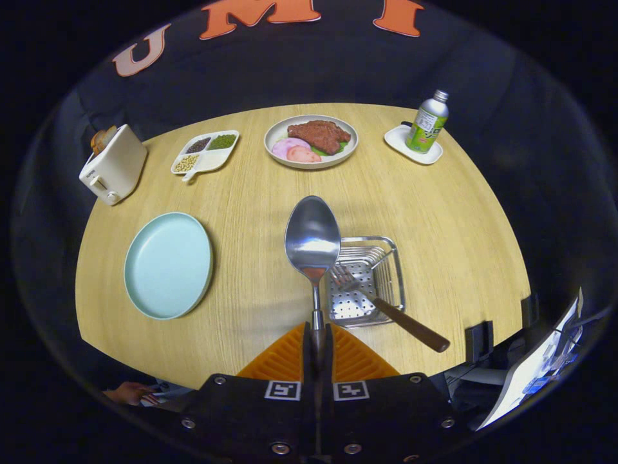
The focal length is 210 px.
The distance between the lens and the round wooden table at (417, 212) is 35 centimeters.
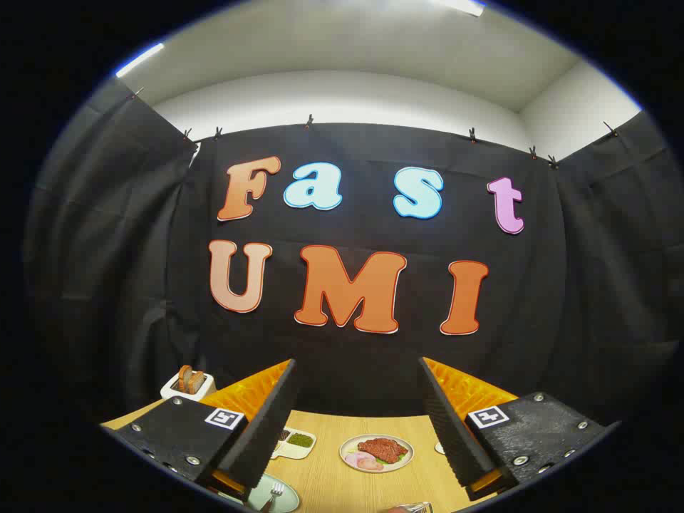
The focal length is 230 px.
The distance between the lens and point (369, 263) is 77 centimeters.
